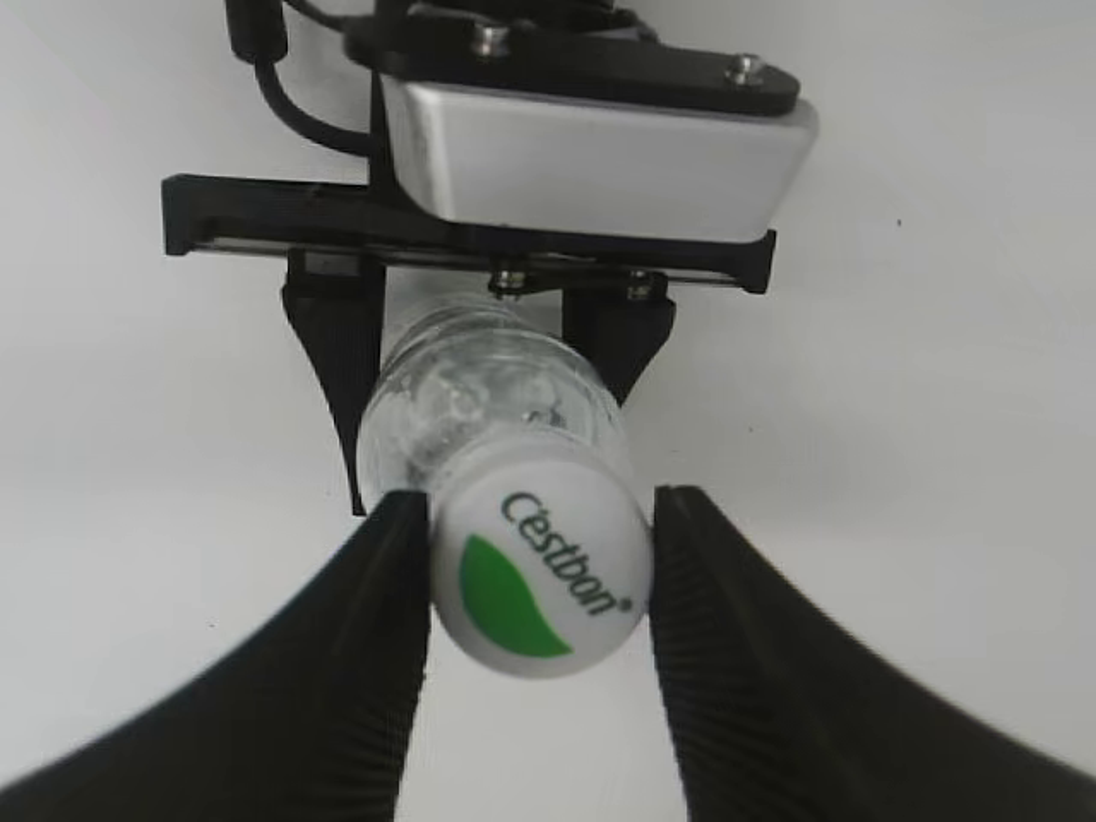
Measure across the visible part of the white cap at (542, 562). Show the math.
True span ≈ 3.5 cm
Edge pixels: (542, 435), (542, 677)
Apparent span = 677 - 435 = 242 px
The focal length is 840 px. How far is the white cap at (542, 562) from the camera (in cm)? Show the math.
Depth = focal length · true span / apparent span = 840 · 3.5 / 242 = 12.1 cm
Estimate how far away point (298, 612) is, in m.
0.087
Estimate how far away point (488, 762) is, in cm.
32.7
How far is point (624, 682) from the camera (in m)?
0.334
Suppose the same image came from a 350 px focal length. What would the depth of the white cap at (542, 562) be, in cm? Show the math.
Depth = focal length · true span / apparent span = 350 · 3.5 / 242 = 5.1 cm
